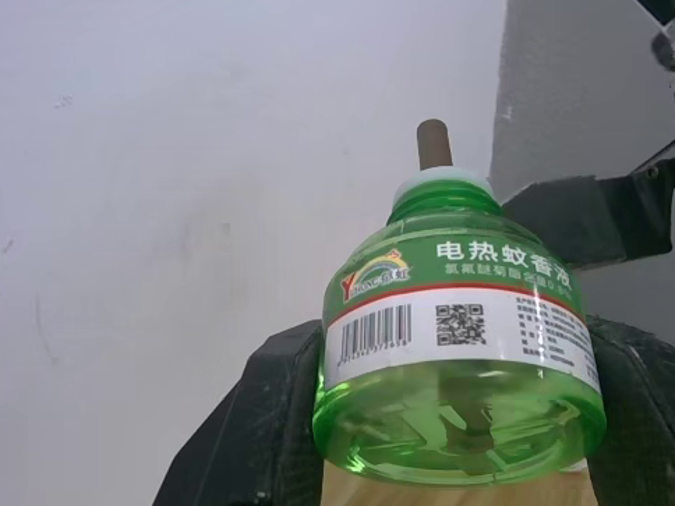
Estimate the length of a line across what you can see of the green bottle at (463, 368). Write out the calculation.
True span: about 5.4 cm
Opposite edges: (453, 486), (480, 179)
Span in the image = sqrt((480 - 453)^2 + (486 - 179)^2) = 308 px
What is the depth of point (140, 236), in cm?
23.9
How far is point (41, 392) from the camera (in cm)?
21.1
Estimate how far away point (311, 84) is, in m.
0.332
